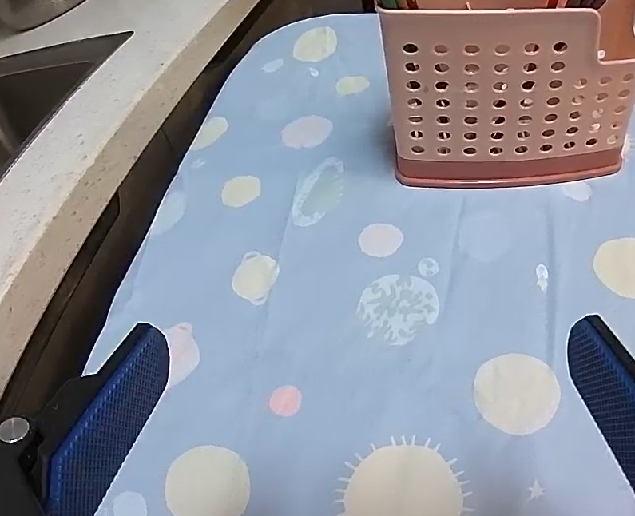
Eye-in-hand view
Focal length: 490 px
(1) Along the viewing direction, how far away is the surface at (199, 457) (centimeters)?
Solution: 26.9 cm
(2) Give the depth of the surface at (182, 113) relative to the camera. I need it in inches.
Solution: 19.2 in
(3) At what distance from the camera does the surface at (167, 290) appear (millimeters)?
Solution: 348 mm
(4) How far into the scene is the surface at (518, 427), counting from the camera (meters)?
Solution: 0.242 m
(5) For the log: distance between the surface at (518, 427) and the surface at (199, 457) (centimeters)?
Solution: 18.0 cm
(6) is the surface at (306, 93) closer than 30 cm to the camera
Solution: no
